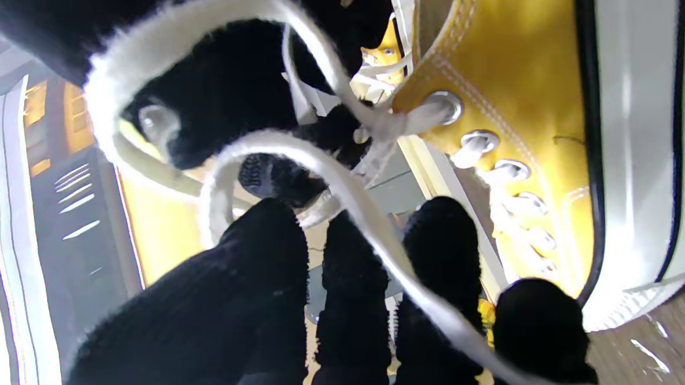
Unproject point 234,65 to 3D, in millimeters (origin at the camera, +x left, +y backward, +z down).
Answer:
(31, -107, -36)

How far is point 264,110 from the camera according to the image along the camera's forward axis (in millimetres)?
108

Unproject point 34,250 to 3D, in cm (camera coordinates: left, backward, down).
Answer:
(56.9, -66.9, 10.9)

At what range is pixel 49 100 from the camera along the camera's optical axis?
76.9 centimetres

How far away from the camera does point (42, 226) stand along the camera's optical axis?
0.68 metres

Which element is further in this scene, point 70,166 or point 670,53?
point 70,166

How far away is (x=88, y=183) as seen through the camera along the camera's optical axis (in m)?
0.68

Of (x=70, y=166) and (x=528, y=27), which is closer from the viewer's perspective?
(x=528, y=27)

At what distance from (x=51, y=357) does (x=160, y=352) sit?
2.461 feet

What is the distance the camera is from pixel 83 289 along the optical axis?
62.4cm

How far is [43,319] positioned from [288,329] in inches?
29.91

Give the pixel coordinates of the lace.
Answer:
(317, 160)

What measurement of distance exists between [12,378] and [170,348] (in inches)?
32.13

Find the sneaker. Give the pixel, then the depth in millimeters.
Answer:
(525, 101), 94 millimeters

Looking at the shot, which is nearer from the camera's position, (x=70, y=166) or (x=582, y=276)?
(x=582, y=276)

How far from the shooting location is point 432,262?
0.10 meters

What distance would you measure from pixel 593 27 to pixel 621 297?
0.315ft

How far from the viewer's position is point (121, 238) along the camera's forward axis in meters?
0.63

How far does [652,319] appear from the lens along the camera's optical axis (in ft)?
0.49
